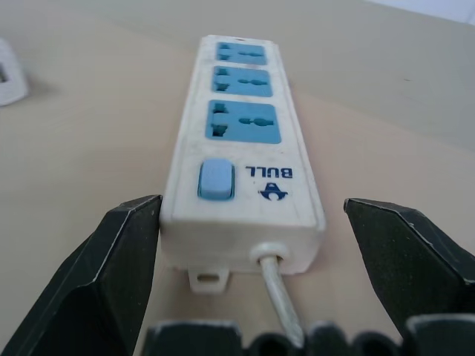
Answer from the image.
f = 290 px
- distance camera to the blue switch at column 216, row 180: 10.1 centimeters
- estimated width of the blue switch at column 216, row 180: 1.2 centimeters
